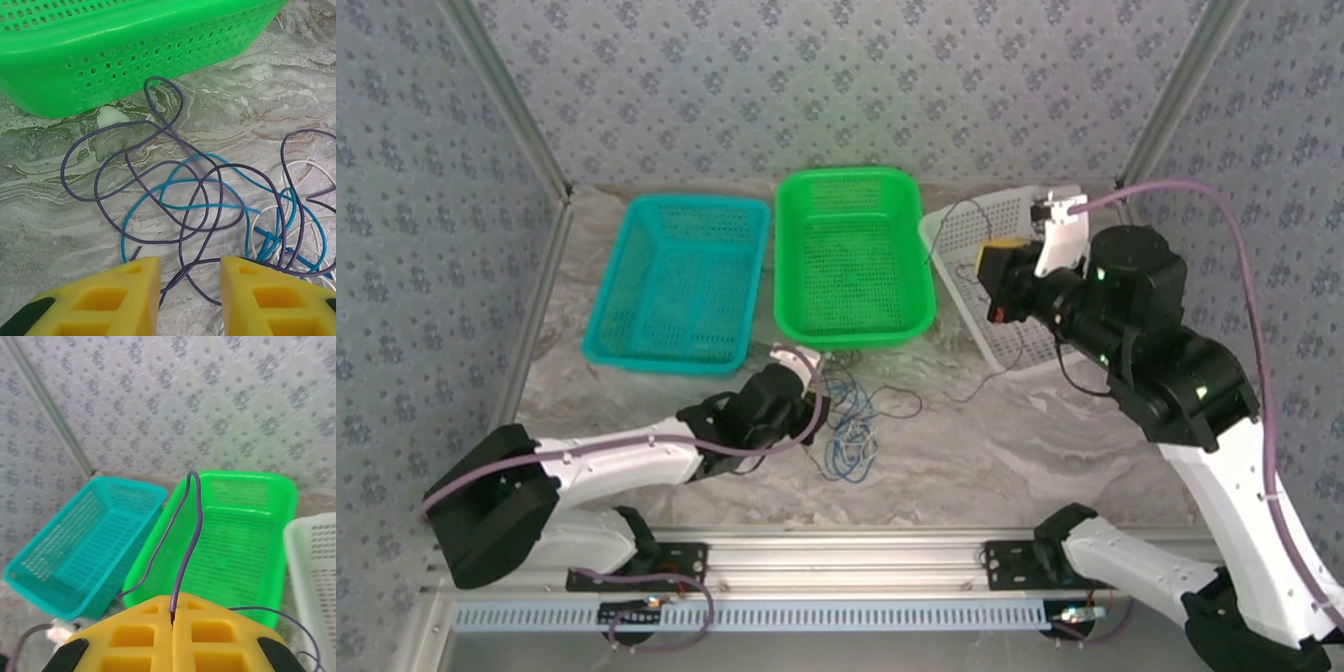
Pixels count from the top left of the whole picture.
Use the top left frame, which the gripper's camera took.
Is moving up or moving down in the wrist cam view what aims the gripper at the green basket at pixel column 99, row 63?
up
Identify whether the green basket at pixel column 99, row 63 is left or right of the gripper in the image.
left
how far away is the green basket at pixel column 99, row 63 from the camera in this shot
13.4 centimetres
